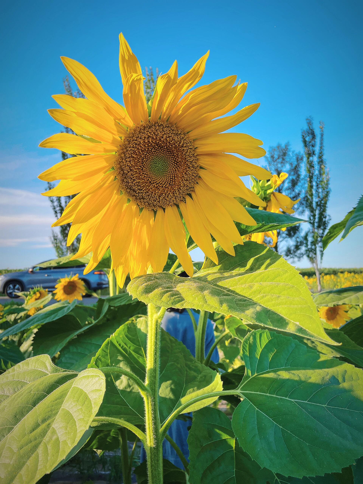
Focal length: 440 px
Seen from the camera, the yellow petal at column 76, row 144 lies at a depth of 18 in.
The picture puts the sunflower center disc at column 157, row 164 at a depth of 22 in.
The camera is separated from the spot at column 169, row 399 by 20 in.
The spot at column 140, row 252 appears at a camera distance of 20 in.
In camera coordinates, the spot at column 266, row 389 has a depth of 17 in.
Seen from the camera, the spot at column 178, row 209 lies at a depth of 21 in.
